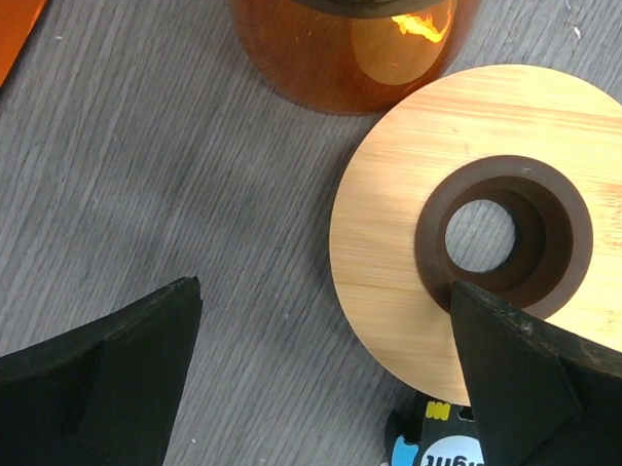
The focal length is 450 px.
What's the depth to the surface at (542, 414)? No need to be exact. Use a full sentence.
Looking through the camera, the surface at (542, 414) is about 3 inches away.

Camera distance of the surface at (412, 151)? No need to be exact. Use a full sentence.
By my estimate, the surface at (412, 151) is 6 inches from the camera.

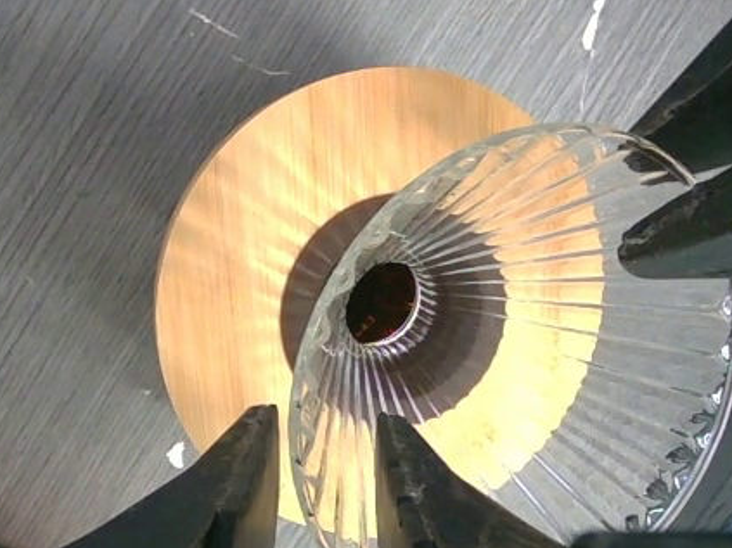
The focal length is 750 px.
What's the depth to the surface at (639, 398)? No need to be exact. Use a full sentence.
Looking through the camera, the surface at (639, 398) is about 7 inches away.

Camera distance of the surface at (66, 422)? No need to be exact. Use a full sentence.
By my estimate, the surface at (66, 422) is 10 inches from the camera.

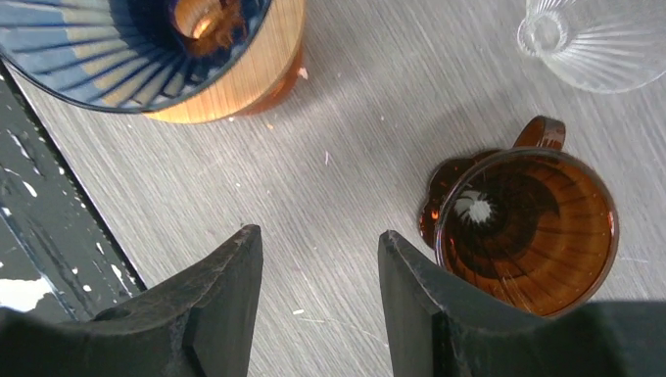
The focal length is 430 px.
What's the depth to the surface at (57, 258)? No need to be exact. Use a full sentence.
Looking through the camera, the surface at (57, 258) is about 13 inches away.

Camera distance of the surface at (622, 21)? No need to be exact. Use a full sentence.
By my estimate, the surface at (622, 21) is 12 inches from the camera.

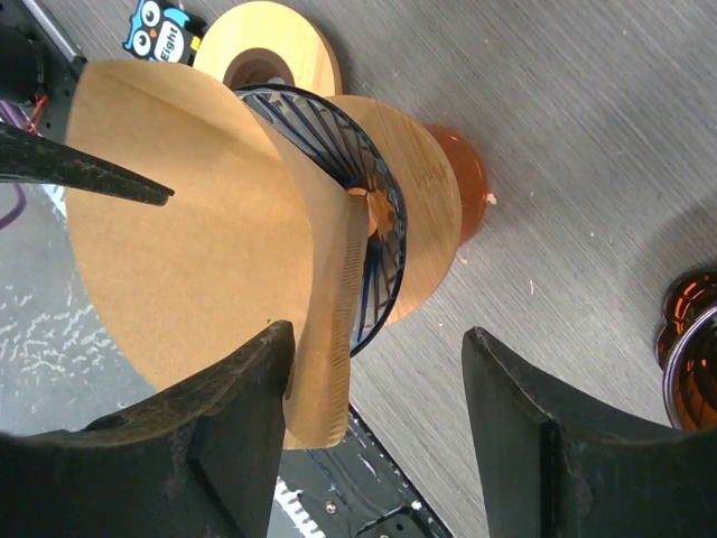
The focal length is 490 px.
What's the depth to the surface at (685, 136)? No need to be exact. Use a full sentence.
Looking through the camera, the surface at (685, 136) is about 10 inches away.

Camera distance of the surface at (31, 237)? No need to be exact. Use a full sentence.
By my estimate, the surface at (31, 237) is 20 inches from the camera.

